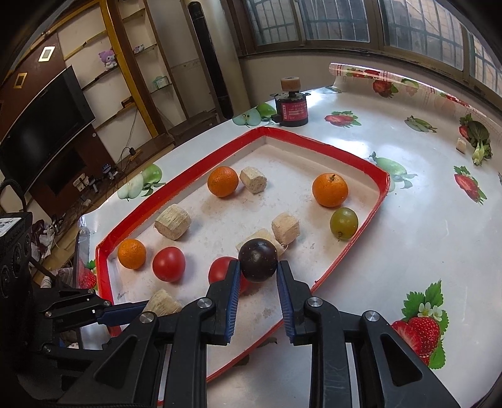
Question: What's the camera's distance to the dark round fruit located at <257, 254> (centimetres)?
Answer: 11.3

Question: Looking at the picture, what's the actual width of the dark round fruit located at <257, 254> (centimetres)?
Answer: 2.3

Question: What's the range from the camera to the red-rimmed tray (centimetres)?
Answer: 25.1

